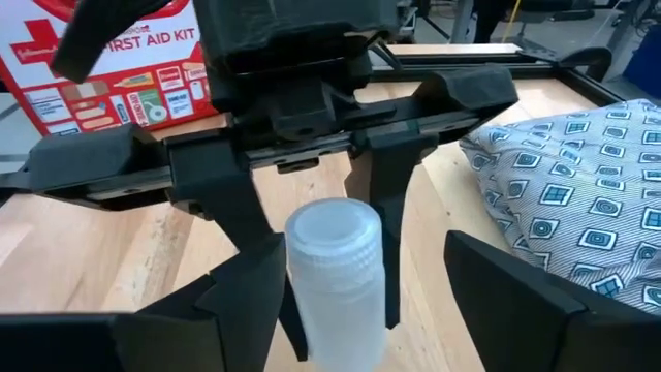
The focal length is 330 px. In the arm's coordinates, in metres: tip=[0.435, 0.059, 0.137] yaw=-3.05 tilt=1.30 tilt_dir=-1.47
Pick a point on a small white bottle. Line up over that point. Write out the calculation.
Small white bottle: at (333, 271)
Spot straight below the gripper: (363, 245)
Error right in the picture ≈ -0.010 m
Error up in the picture ≈ -0.010 m
Picture right, in the arm's axes = (cos(yaw), sin(yaw)) = (cos(-3.05), sin(-3.05)) = (-0.996, -0.091)
Picture up, in the arm's axes = (-sin(yaw), cos(yaw)) = (0.091, -0.996)
Move = error right * picture right + error up * picture up = -0.010 * (-0.996, -0.091) + (-0.010) * (0.091, -0.996) = (0.009, 0.011) m
New position = tip + move = (0.435, 0.059) + (0.009, 0.011) = (0.444, 0.070) m
Length of the move = sqrt(0.009^2 + 0.011^2) = 0.014 m
Lined up before moving (within 0.02 m)? 0.014 < 0.02, so yes
